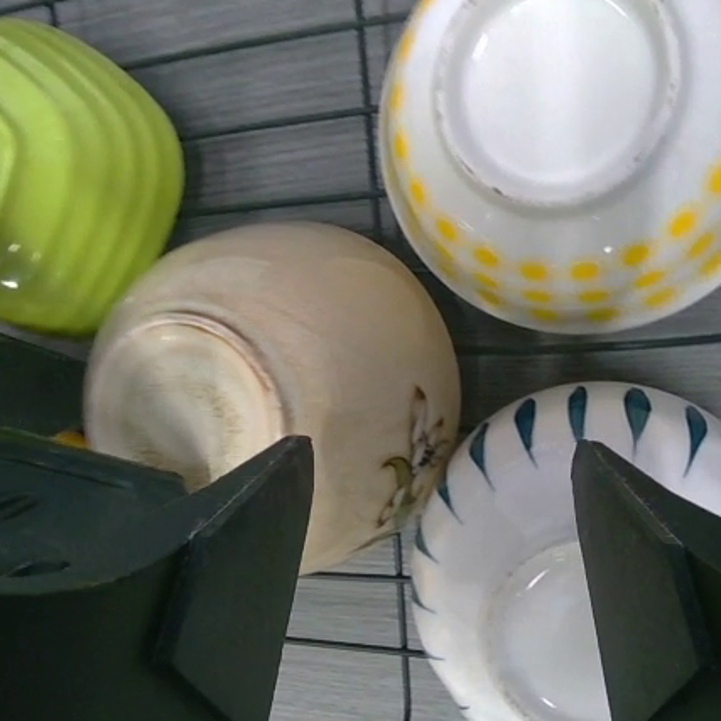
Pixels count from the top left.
is the blue-striped white bowl at pixel column 504, row 612 more right than the gripper fingers
Reply YES or NO.
YES
is the yellow-dotted cream bowl at pixel column 593, row 142 more right than the gripper fingers
Reply YES or NO.
YES
is the lime-green bowl at pixel column 46, row 161 more right than the gripper fingers
Reply YES or NO.
NO
is the beige bowl at pixel column 264, row 333 more right than the gripper fingers
Reply YES or NO.
NO
How far is it, along the gripper's heading, from the fingertips to the lime-green bowl at pixel column 46, row 161 in metres?
Still 0.088 m.
how far ahead of the gripper tips is the beige bowl at pixel column 264, row 333 along its axis
I need it in metres.
Around 0.030 m forward.
Question for the scene: gripper goes 0.1 m ahead in its facing direction — is the yellow-dotted cream bowl at pixel column 593, row 142 still beyond it? Reply YES or NO.
NO
